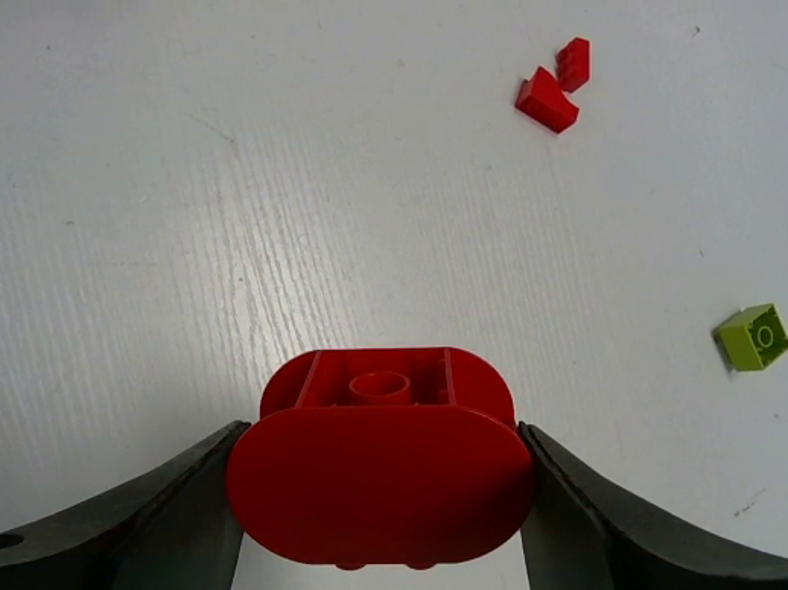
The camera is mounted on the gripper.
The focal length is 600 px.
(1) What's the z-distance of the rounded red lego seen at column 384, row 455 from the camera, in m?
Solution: 0.117
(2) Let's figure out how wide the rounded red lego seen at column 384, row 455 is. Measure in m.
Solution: 0.059
